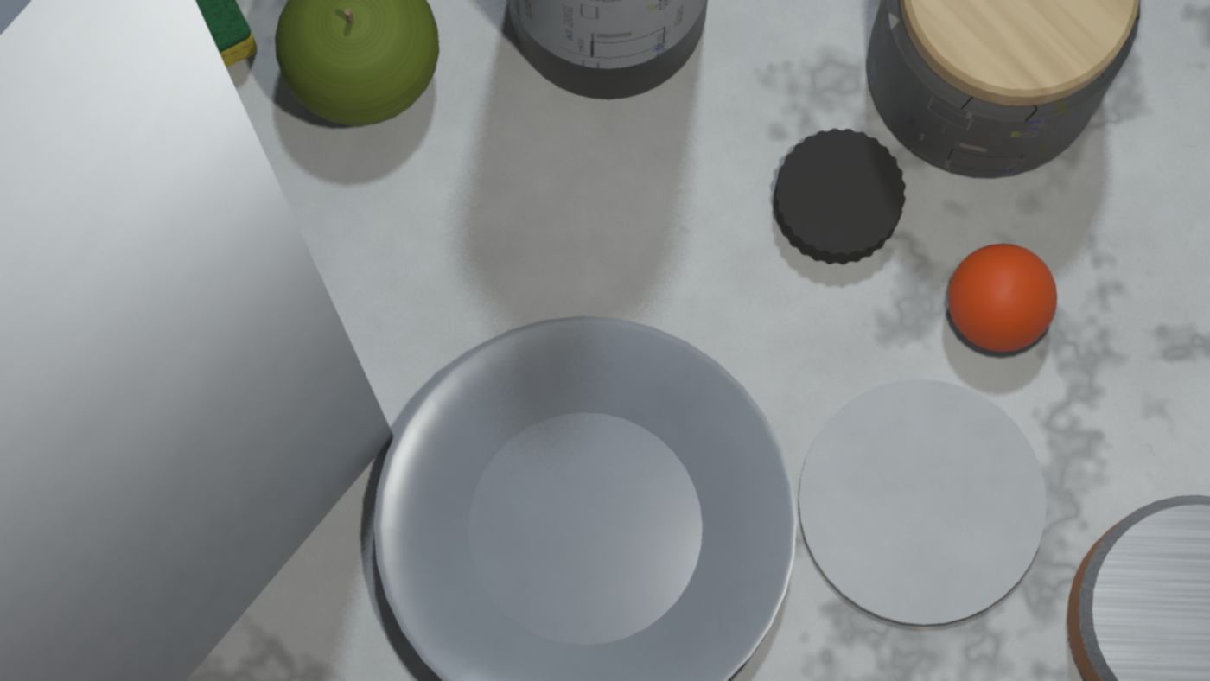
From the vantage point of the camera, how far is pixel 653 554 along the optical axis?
1015mm

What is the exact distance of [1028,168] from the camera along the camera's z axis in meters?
1.039

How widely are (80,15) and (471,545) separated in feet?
1.778

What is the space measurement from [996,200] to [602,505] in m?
0.189

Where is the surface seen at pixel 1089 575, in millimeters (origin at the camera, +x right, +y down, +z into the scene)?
(172, 84, 984)

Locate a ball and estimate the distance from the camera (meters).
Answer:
[1003,297], 0.998 meters

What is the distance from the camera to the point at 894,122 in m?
1.034

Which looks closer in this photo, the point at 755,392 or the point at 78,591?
the point at 78,591

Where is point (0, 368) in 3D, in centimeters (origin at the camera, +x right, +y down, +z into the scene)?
(-12.8, 0.6, 58.7)

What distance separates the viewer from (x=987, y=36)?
953mm

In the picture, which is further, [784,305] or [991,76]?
[784,305]

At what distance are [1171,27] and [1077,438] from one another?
0.165 meters

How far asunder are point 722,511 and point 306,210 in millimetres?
194

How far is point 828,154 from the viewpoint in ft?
3.383

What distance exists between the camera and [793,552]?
1.001m

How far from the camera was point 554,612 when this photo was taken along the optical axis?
1.011 meters

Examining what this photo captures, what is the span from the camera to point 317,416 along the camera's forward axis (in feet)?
2.923

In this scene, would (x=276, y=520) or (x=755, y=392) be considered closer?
(x=276, y=520)

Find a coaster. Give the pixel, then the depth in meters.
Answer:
[922, 502], 1.019 meters
